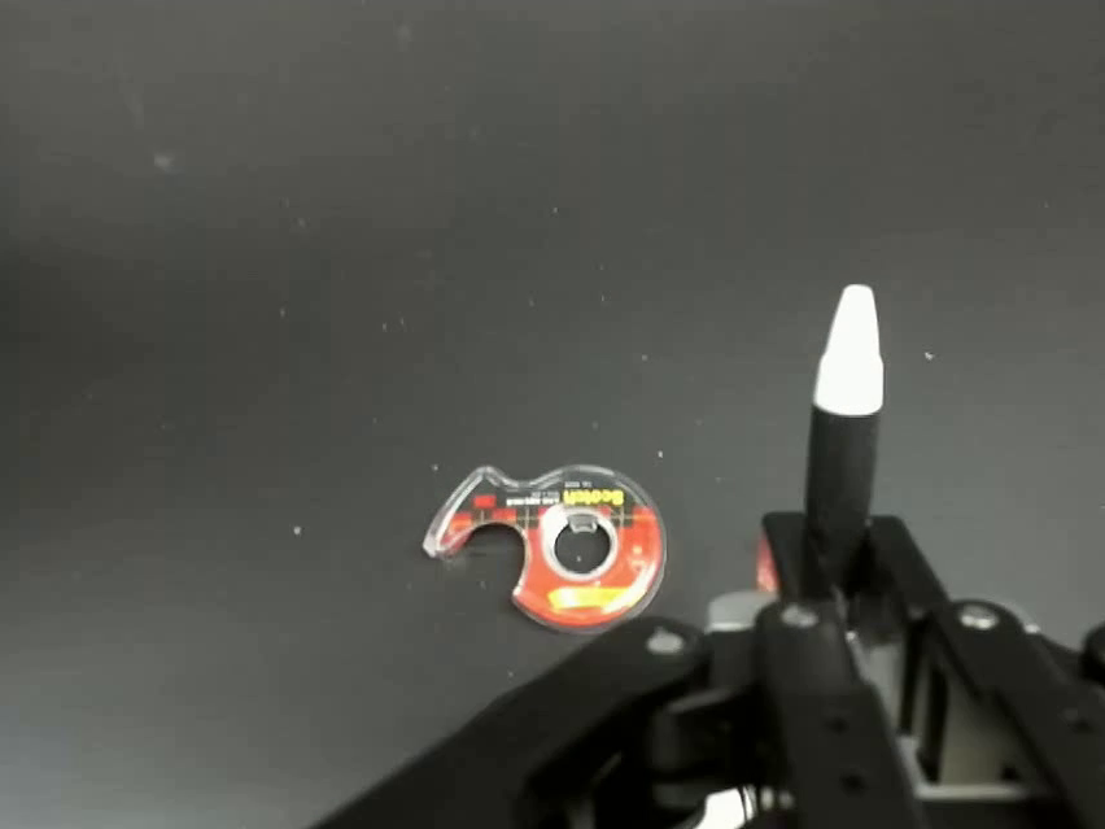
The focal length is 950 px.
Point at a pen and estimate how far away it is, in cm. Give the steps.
Pixel: (850, 365)
Opposite edges: (810, 433), (876, 441)
Size in pixels = sqrt((876 - 810)^2 + (441 - 433)^2) = 66 px
Physical size ≈ 1.0 cm
Depth = focal length * physical size / size in pixels = 950 * 1.0 / 66 = 14.4 cm
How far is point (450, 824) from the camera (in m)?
0.089
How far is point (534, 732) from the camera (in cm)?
10.3
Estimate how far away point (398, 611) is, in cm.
37.1
